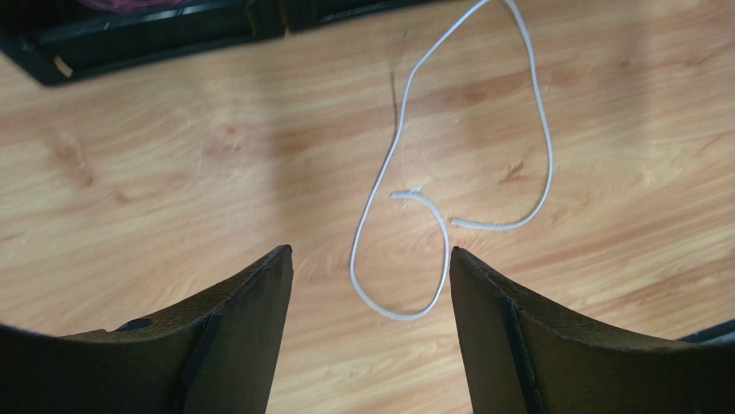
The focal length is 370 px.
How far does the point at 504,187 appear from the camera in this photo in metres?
0.273

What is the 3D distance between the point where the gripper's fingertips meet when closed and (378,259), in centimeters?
12.1

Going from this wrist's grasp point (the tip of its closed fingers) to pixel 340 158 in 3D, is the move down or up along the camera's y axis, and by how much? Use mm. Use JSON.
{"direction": "up", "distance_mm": 53}

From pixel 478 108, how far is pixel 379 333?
0.179 metres

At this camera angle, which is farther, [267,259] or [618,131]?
[618,131]

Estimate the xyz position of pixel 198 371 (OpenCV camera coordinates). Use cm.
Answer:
(-3.3, 3.0, 6.9)

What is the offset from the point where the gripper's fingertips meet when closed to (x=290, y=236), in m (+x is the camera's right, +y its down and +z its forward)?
(-0.055, -0.002, 0.102)

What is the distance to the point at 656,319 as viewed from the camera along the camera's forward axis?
0.339m

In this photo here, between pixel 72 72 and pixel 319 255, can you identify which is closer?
pixel 72 72

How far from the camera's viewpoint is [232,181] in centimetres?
23.5

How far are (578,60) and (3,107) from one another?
35.2cm

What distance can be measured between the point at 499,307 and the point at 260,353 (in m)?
0.067

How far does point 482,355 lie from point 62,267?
0.255 m

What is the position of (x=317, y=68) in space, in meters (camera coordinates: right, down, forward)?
(-0.033, -0.086, 0.227)

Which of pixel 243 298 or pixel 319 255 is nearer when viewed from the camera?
pixel 243 298

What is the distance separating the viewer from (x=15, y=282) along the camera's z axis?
22.6cm

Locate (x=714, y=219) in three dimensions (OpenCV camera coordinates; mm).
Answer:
(296, 8, 320)

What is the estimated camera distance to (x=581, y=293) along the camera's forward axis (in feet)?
1.030

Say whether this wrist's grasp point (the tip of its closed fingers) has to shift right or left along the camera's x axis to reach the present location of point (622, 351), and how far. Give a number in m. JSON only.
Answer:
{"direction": "right", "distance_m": 0.032}

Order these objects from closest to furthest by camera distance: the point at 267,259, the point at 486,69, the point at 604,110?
the point at 267,259 < the point at 486,69 < the point at 604,110

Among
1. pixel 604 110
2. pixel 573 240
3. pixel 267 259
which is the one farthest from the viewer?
pixel 573 240

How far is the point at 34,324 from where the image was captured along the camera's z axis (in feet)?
0.769

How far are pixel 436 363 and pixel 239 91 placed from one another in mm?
250

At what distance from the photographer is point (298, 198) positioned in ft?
0.807

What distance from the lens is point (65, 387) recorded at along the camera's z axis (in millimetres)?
44

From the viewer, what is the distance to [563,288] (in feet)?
1.012

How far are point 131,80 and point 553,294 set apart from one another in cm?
33.5
